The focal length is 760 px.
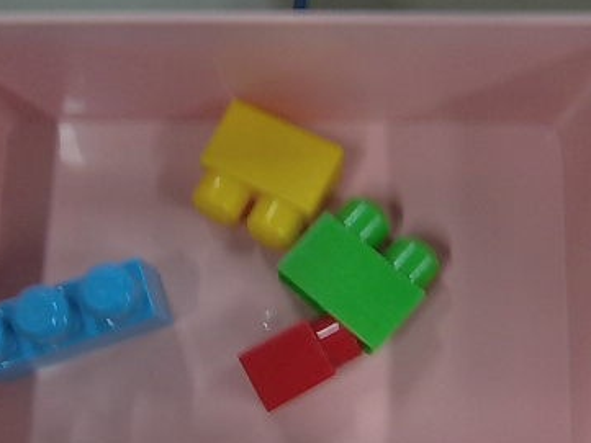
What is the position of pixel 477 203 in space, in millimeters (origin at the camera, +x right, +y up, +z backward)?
(96, 9, -407)

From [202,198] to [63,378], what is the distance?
0.392ft

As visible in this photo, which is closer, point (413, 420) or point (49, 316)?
point (49, 316)

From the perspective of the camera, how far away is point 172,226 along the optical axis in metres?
0.410

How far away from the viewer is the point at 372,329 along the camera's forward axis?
361 millimetres

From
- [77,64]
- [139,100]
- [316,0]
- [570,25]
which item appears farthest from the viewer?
[316,0]

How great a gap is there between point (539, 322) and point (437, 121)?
0.119 metres

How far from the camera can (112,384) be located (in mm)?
391

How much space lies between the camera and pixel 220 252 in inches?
15.99

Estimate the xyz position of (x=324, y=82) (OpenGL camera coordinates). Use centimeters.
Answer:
(1.4, 6.8, -37.6)

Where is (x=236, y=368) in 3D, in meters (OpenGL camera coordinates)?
(-0.031, -0.077, -0.391)

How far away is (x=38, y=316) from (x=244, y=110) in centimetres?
14.3

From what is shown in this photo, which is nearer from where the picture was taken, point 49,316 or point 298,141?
point 49,316

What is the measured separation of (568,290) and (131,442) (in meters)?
0.238

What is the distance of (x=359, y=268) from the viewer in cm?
36.8

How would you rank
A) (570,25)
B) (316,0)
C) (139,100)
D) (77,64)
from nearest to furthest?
(570,25), (77,64), (139,100), (316,0)

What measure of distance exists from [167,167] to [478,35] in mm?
178

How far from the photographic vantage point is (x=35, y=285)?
0.404 m

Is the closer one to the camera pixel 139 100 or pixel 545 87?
pixel 545 87

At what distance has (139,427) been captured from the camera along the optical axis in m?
0.386

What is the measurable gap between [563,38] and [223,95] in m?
0.163

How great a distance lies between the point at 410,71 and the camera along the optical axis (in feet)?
1.191

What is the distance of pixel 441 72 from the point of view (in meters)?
0.364
